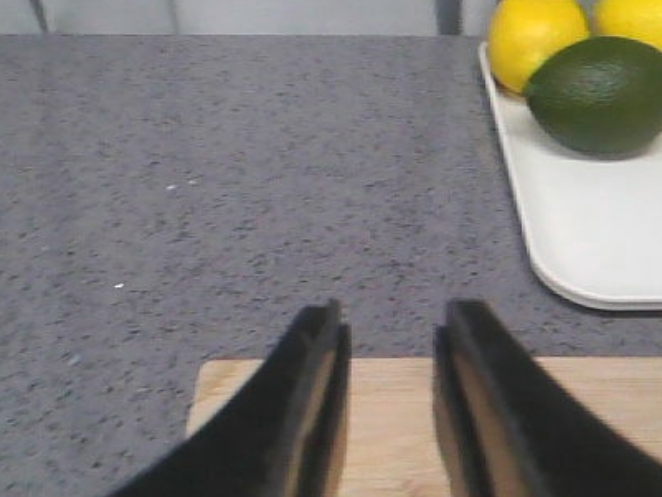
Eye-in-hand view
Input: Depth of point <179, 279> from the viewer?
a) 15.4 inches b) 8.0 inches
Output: a
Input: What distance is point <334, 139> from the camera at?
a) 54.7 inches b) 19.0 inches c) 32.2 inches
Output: b
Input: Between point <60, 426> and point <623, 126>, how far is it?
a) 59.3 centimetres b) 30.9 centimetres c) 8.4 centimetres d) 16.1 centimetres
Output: b
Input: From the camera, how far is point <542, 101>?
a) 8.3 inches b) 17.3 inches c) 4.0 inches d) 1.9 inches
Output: b
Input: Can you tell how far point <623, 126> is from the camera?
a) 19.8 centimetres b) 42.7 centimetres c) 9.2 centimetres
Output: b
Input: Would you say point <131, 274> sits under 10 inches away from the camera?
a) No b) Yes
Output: a
